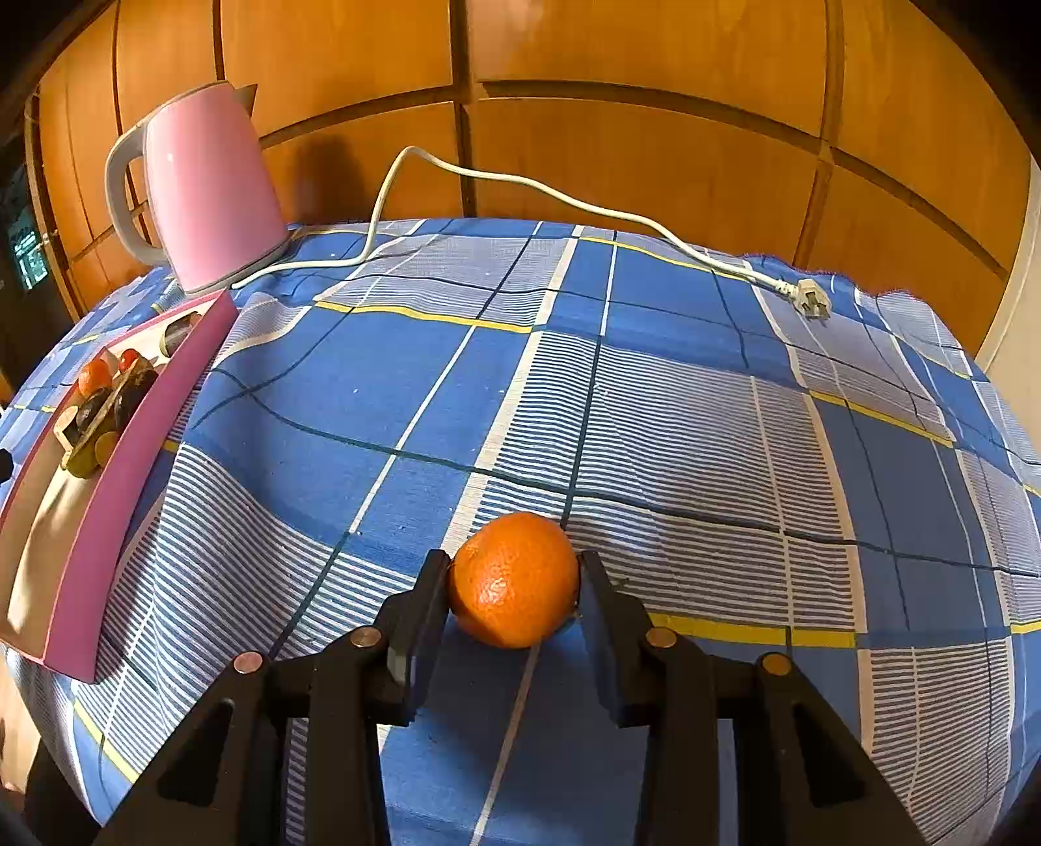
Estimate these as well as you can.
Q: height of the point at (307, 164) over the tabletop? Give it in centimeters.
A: approx. 9.6 centimeters
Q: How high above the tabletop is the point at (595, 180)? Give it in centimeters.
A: approx. 5.5 centimeters
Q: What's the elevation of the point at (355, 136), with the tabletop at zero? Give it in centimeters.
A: approx. 12.1 centimeters
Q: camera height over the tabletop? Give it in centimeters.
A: approx. 12.8 centimeters
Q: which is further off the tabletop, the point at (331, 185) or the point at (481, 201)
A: the point at (331, 185)
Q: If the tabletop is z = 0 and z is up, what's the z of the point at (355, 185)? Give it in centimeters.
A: approx. 5.3 centimeters
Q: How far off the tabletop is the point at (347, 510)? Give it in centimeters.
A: approx. 0.0 centimeters
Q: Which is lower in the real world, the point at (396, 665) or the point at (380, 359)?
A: the point at (380, 359)
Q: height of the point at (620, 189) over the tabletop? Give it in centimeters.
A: approx. 5.0 centimeters
